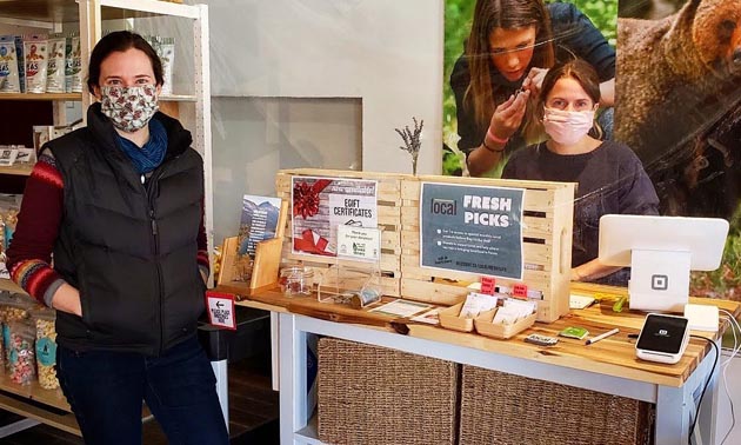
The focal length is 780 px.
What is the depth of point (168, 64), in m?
2.88
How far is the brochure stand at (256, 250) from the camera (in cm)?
231.1
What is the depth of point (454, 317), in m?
1.91
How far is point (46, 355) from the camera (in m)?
2.86
